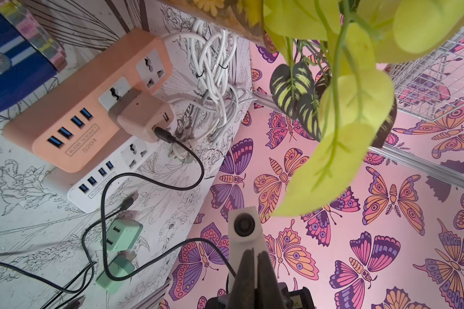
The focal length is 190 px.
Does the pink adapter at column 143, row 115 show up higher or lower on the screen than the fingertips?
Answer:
The pink adapter at column 143, row 115 is higher in the picture.
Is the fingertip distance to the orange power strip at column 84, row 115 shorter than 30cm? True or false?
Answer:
True.
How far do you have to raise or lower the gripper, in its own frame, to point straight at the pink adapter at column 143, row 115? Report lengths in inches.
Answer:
It's 1.4in up.
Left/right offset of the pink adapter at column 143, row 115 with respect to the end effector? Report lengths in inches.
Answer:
Roughly 4.4in left.
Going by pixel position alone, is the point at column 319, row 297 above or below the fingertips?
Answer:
The point at column 319, row 297 appears below the fingertips in the picture.
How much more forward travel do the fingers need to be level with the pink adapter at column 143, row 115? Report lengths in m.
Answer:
Around 0.121m to go.
